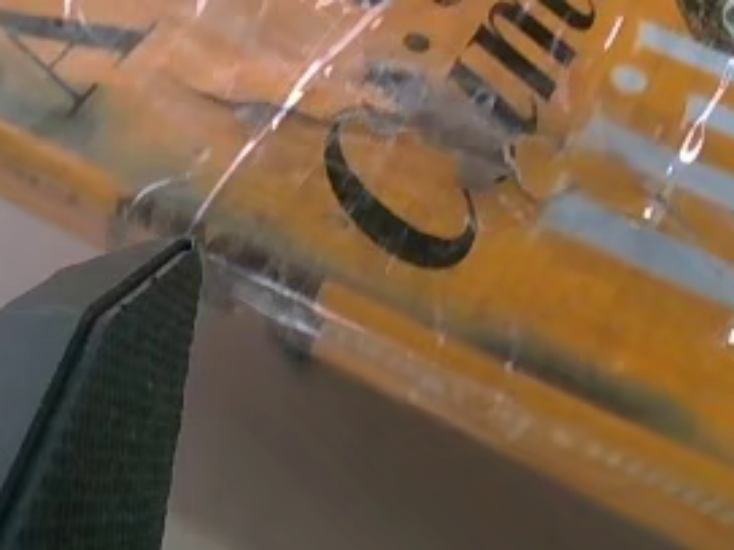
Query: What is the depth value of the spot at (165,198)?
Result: The spot at (165,198) lies at roughly 13.6 cm from the camera.
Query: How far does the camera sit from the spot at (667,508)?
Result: The image puts the spot at (667,508) at a depth of 12.5 cm.
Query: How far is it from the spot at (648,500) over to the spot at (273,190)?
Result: The distance separating the spot at (648,500) and the spot at (273,190) is roughly 6.0 cm.
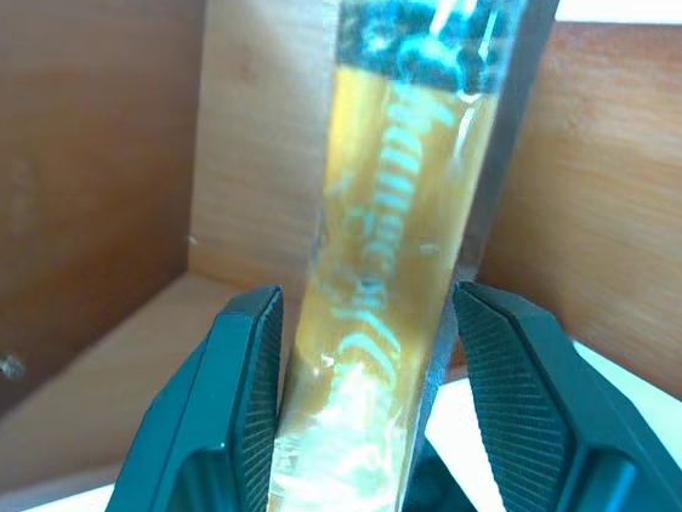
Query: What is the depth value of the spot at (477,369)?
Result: The spot at (477,369) lies at roughly 9.5 cm from the camera.
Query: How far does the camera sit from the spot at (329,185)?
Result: The image puts the spot at (329,185) at a depth of 7.8 cm.
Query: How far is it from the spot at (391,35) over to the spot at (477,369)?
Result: The distance separating the spot at (391,35) and the spot at (477,369) is roughly 6.3 cm.
